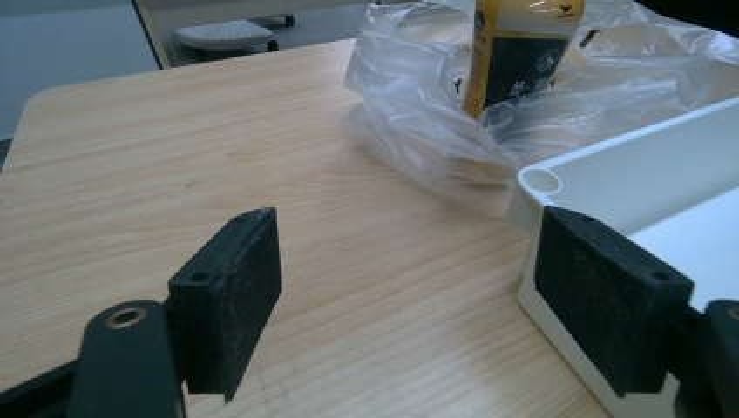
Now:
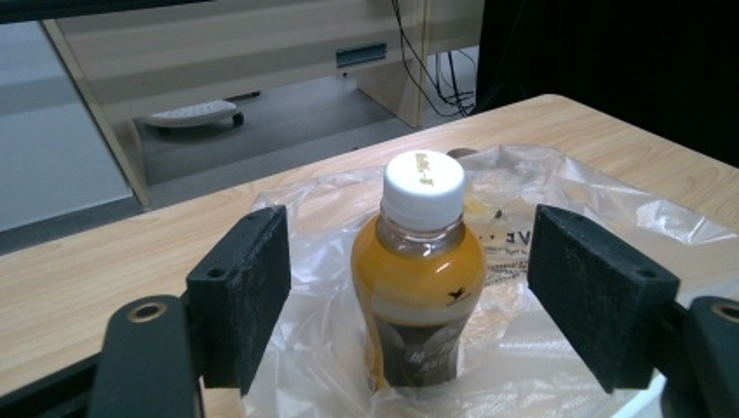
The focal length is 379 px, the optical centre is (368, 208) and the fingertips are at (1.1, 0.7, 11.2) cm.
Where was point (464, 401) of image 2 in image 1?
[562, 113]
